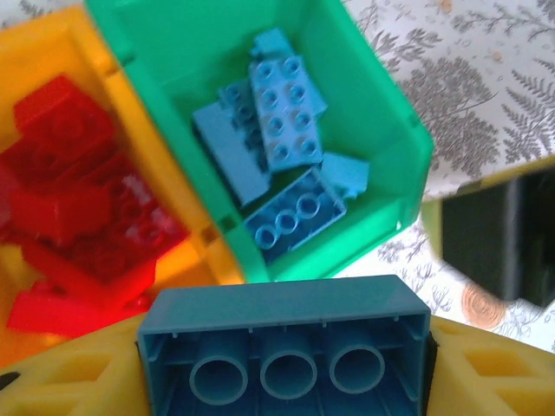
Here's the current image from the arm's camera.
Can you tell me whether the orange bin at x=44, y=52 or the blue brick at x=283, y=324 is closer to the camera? The blue brick.
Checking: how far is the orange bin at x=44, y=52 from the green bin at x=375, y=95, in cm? 16.4 cm.
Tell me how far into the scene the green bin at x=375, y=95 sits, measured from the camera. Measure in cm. 18.6 cm.
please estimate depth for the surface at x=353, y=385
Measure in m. 0.080 m.
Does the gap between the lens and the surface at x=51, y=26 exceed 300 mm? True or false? False.
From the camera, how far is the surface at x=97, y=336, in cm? 7.7 cm.
